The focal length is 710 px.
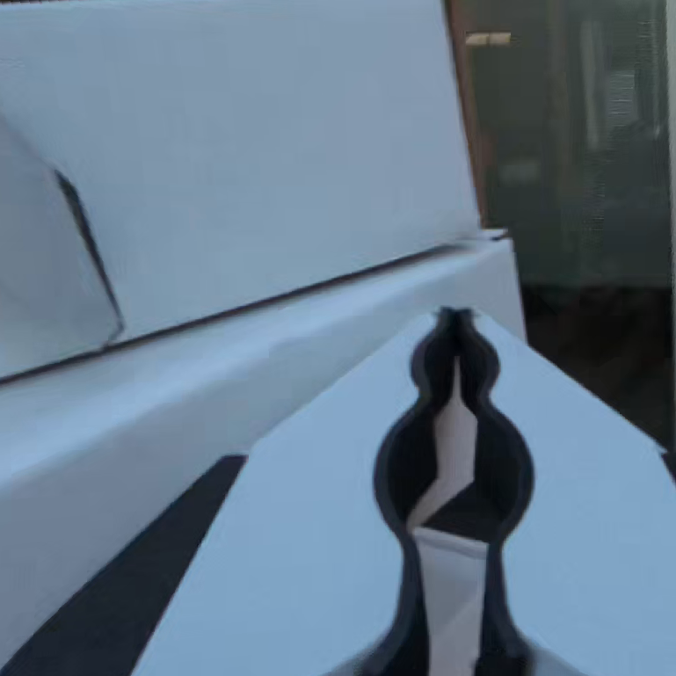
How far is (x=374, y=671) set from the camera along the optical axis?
0.222 feet

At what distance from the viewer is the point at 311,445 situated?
3.94 inches

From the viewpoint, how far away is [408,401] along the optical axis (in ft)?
0.349

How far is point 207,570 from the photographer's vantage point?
82mm

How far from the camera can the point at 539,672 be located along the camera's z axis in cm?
6.5

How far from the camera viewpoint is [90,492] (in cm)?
10.3

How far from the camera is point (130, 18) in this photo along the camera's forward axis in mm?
123
